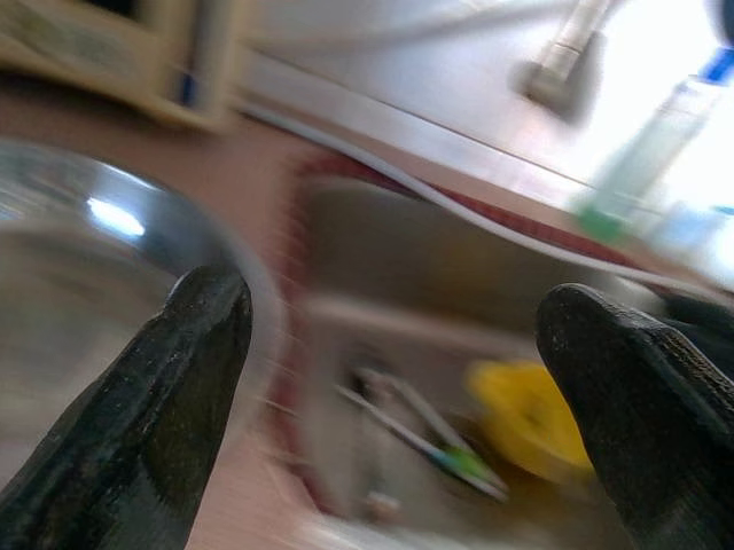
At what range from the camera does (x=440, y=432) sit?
1.327 feet

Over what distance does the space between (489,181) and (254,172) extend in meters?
0.298

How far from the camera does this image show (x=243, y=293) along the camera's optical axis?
0.092m

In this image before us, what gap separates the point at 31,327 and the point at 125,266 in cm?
4.5

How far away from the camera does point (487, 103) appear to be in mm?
461

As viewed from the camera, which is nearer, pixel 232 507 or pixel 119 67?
pixel 232 507

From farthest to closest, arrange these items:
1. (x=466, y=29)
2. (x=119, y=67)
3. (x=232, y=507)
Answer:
(x=466, y=29) → (x=119, y=67) → (x=232, y=507)

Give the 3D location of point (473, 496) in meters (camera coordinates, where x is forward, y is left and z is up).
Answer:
(0.370, -0.083, -0.180)

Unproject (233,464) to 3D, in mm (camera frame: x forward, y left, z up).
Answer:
(145, 44, -61)

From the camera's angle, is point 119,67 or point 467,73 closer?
point 119,67

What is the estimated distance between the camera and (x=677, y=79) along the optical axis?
43.9cm

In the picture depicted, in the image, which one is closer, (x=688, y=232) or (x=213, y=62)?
(x=213, y=62)

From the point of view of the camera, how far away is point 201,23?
245 mm

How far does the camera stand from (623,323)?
7.9cm

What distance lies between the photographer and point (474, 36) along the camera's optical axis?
16.59 inches

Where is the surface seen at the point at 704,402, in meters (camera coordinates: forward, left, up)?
(0.062, -0.045, -0.017)

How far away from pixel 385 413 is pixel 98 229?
280 millimetres

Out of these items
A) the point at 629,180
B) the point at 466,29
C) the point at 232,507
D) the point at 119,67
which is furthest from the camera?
the point at 629,180

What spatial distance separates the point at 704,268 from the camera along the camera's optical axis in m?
0.565

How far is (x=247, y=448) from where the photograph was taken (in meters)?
0.152

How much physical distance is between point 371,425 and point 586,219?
326 mm

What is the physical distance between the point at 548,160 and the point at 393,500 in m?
0.385

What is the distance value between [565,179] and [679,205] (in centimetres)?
12.7
